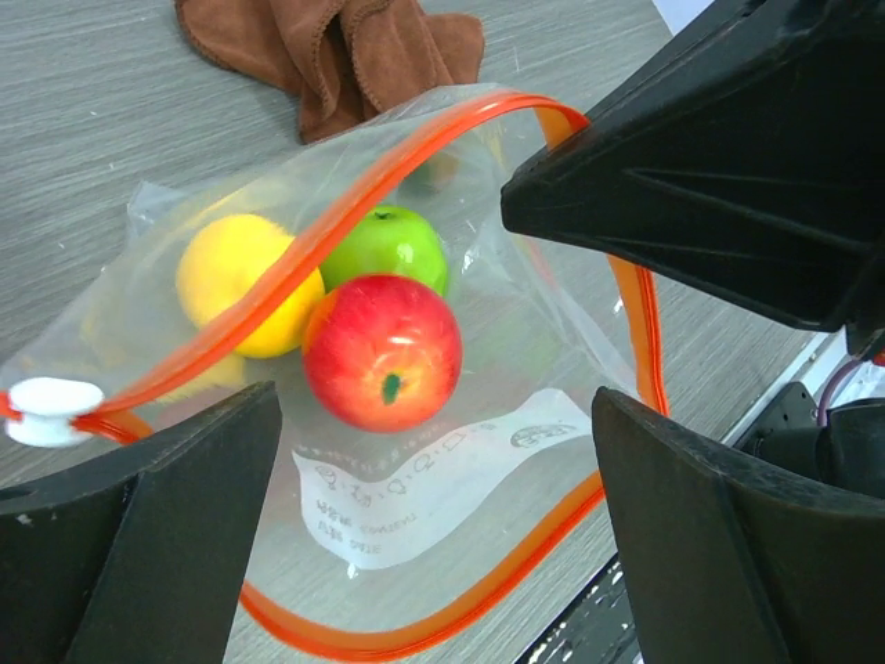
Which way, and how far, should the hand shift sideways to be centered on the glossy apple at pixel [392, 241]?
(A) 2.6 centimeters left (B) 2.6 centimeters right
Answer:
A
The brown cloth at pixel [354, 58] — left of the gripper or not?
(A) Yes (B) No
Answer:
A
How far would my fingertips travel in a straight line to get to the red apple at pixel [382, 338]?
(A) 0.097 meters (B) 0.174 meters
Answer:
A
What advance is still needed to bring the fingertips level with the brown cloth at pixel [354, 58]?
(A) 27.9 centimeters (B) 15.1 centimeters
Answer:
A
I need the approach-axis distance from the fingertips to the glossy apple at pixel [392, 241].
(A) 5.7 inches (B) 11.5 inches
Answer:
A
